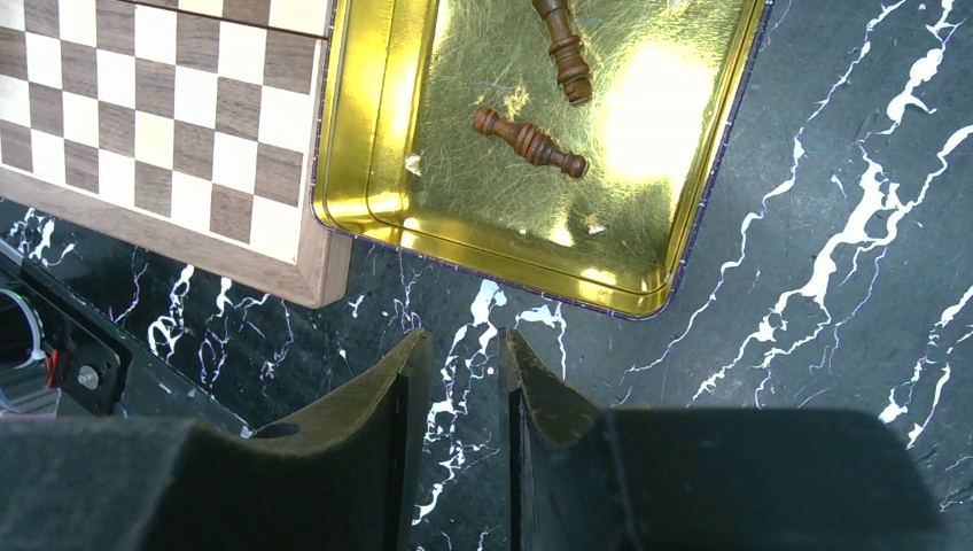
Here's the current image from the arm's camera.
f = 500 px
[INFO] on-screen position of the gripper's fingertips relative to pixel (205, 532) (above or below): above
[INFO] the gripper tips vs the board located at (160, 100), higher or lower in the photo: lower
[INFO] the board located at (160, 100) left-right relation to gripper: left
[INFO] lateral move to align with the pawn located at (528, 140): right by 28mm
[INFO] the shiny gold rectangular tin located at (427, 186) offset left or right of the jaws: left by 23mm
